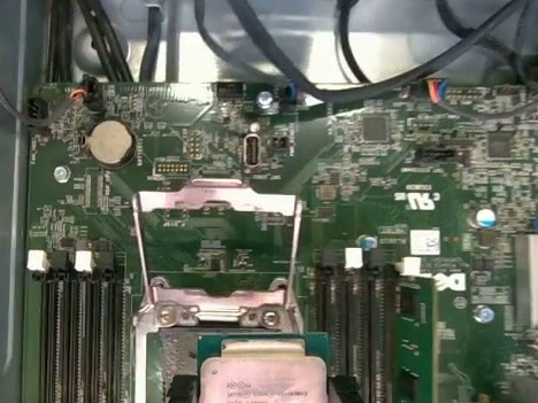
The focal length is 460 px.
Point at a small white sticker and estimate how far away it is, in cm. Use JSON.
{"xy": [424, 240], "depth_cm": 20.9}
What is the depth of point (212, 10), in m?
0.23
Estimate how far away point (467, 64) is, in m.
0.23
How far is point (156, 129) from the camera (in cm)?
21.4
